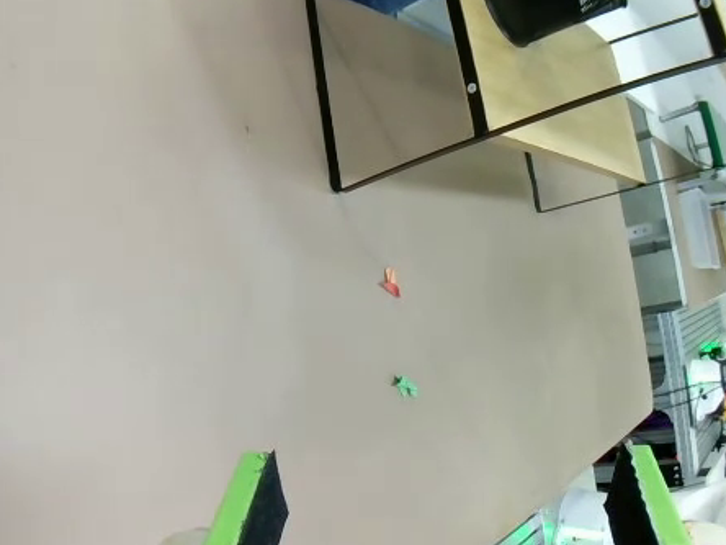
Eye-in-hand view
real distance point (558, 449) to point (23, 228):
26.6 in.
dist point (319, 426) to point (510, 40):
14.1 in.
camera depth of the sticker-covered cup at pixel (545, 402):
No sticker-covered cup in this image.
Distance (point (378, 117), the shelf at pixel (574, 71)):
8.5 in.
